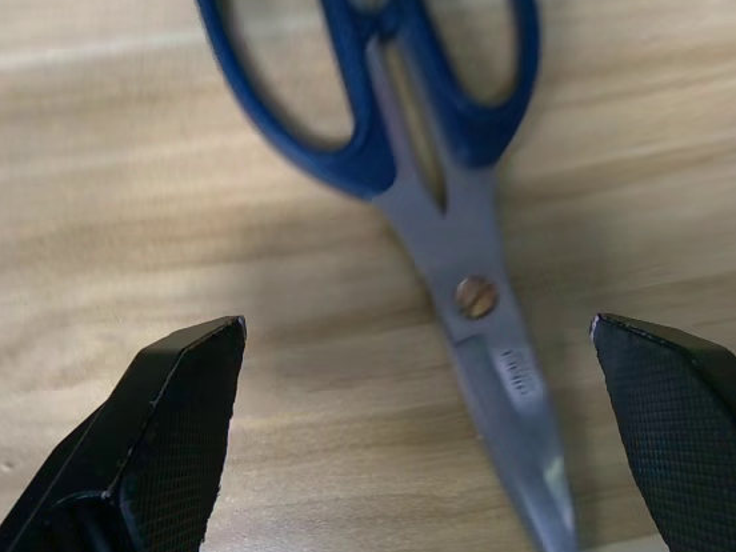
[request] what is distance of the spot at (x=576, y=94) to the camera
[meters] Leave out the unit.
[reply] 0.138
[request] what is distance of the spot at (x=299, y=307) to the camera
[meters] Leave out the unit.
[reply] 0.128
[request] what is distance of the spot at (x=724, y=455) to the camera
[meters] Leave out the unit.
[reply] 0.066
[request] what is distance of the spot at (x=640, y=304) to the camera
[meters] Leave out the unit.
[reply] 0.129
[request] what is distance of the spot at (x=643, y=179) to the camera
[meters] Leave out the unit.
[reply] 0.135
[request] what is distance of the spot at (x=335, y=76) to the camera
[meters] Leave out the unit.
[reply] 0.136
